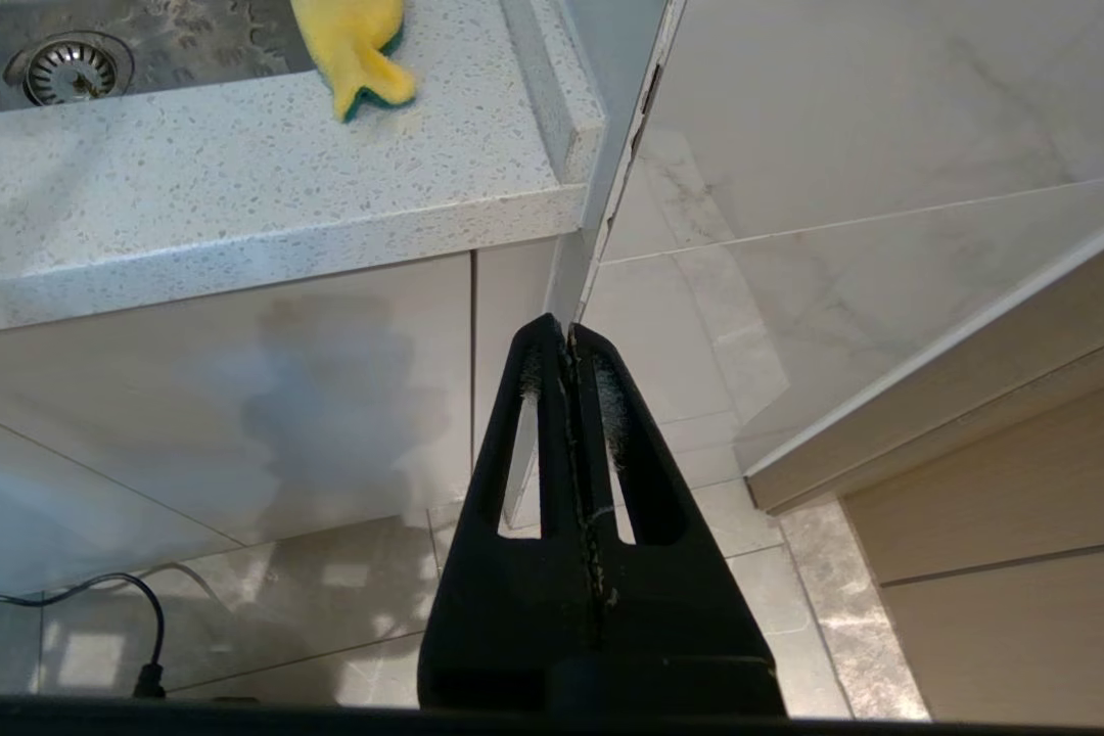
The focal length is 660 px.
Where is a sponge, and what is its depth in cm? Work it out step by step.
Position in the image: (354, 45)
Edge pixels: (312, 62), (397, 37)
Apparent size = √((397 − 312)² + (62 − 37)²) = 89 px
True size ≈ 4.8 cm
Depth = focal length × true size / apparent size = 660 × 4.8 / 89 = 35.6 cm
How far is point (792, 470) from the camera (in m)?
1.00
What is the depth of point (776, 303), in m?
0.49
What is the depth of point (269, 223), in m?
0.30
